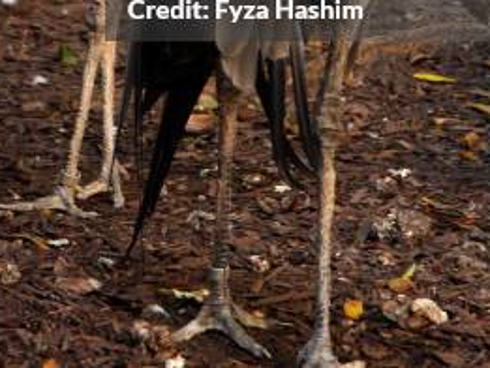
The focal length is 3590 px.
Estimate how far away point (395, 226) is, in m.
8.422
